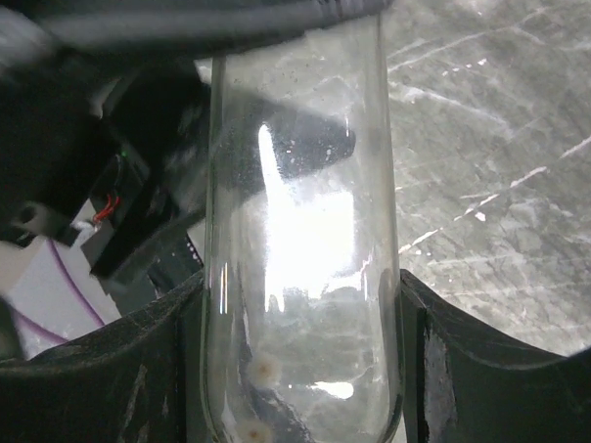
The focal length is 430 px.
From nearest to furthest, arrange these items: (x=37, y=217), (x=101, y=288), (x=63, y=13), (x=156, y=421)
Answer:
(x=156, y=421), (x=63, y=13), (x=37, y=217), (x=101, y=288)

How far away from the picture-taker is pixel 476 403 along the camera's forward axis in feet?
0.184

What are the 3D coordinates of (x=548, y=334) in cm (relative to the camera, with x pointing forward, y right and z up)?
(33.1, 20.7, -9.3)

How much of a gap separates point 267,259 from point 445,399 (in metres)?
0.059

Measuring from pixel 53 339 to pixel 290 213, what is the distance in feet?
1.673

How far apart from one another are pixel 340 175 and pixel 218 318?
52 mm

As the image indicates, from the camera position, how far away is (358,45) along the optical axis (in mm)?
123

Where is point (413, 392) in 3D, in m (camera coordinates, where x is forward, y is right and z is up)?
(0.099, 0.028, -0.041)

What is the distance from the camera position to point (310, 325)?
0.367 ft

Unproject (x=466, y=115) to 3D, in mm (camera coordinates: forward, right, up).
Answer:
(348, 144, 89)

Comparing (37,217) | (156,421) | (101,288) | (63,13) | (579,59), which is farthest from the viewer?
(101,288)

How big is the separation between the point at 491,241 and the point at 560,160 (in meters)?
0.083

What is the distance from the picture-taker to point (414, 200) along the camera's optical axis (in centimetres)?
36.6

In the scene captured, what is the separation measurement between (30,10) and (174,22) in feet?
0.103

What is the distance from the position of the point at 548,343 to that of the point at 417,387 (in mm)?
303

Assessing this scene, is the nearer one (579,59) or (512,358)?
(512,358)

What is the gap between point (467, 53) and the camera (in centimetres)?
34.6

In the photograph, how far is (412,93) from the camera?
364mm

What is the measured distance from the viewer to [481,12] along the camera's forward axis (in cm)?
34.0

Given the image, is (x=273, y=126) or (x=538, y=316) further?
(x=538, y=316)

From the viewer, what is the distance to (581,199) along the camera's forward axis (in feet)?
1.044

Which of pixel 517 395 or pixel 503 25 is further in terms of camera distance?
pixel 503 25

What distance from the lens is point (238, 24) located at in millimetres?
116
